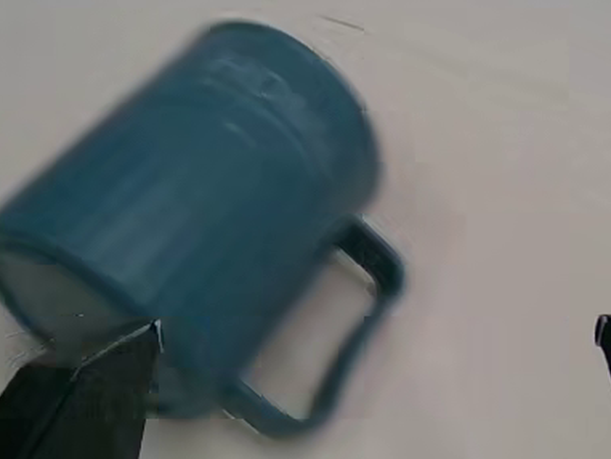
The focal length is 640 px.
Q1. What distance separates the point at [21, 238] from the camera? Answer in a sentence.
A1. From the viewpoint of this photo, the point at [21, 238] is 6.2 inches away.

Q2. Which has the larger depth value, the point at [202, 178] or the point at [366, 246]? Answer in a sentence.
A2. Depth comparison of the point at [202, 178] and the point at [366, 246]: the farther is the point at [366, 246].

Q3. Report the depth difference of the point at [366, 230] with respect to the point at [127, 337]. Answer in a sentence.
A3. The depth of the point at [366, 230] minus the depth of the point at [127, 337] comes out to 5.6 inches.

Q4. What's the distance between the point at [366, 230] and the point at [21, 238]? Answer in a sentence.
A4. distance from the point at [366, 230] to the point at [21, 238] is roughly 4.6 inches

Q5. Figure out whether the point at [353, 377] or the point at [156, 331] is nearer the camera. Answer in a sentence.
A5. Of the point at [156, 331] and the point at [353, 377], the lower depth value goes to the point at [156, 331].

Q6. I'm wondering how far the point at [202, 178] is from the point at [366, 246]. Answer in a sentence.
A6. The point at [202, 178] lies at a distance from the point at [366, 246] of about 3.2 inches.

